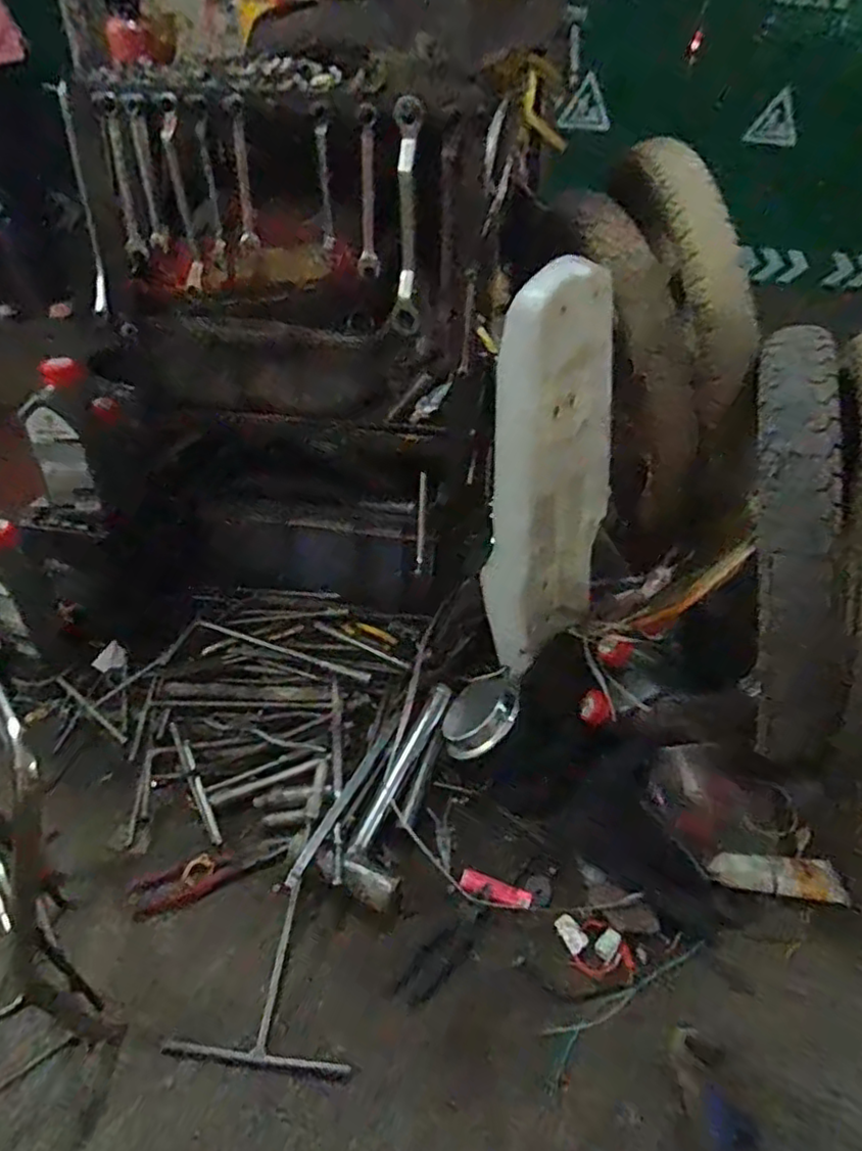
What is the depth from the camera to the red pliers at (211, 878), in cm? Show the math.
Edge pixels: (133, 912), (283, 845)
Physical size across the line of sight ≈ 20.3 cm
Size in the image = √((283 - 133)² + (912 - 845)²) = 164 px
Focal length ≈ 660 px
Depth = focal length × physical size / size in the image = 660 × 20.3 / 164 = 81.7 cm
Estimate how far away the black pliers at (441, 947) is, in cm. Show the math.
Edge pixels: (484, 906), (403, 999)
Physical size across the line of sight ≈ 14.2 cm
Size in the image = √((484 - 403)² + (999 - 906)²) = 123 px
Depth = focal length × physical size / size in the image = 660 × 14.2 / 123 = 76.2 cm
